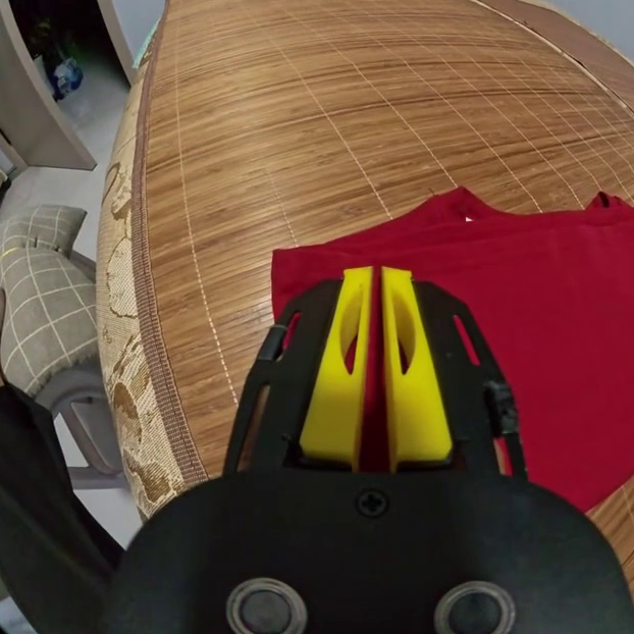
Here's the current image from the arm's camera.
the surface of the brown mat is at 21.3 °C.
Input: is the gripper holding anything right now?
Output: doesn't look like it
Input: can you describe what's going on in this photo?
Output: a black gripper with yellow fingers is reaching over a bed-like surface covered with a brown slatted mat, where a red garment is laid out. off to the left there's a grey chair with a white grid pattern on a pale floor, and an open doorway behind it.
Input: Can you measure the spot at (531,332) to the woven bamboo mat at (337,107)? Report lengths in metres. Answer in JSON.
Output: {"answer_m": 0.270}
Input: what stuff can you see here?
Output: red garment, brown mat, grid-patterned chair, doorway, black and yellow gripper
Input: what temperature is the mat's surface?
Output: 21.3 °C
Input: Which is nearer to the camera, would you say: the spot at (531,332) or the woven bamboo mat at (337,107)? Answer in JSON.
Output: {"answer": "spot at (531,332)"}
